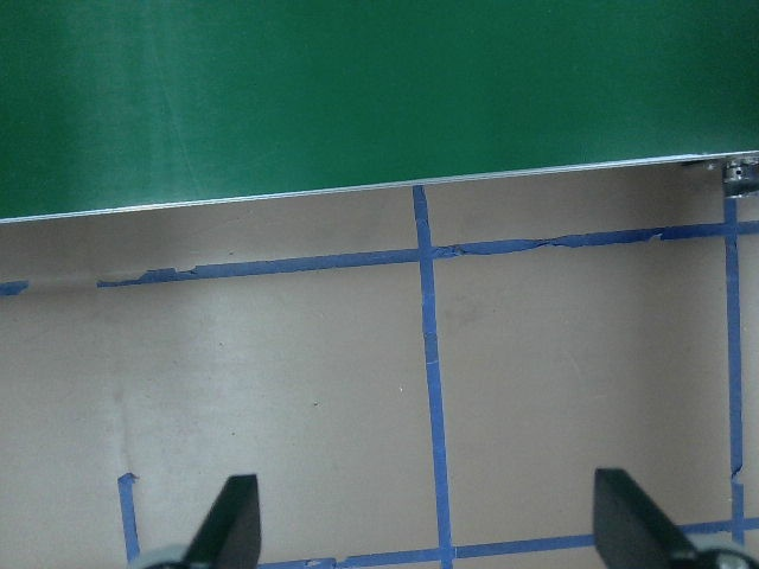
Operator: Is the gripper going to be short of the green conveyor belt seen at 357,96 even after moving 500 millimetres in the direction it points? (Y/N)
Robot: N.
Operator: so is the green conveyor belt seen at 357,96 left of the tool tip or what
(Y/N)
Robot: Y.
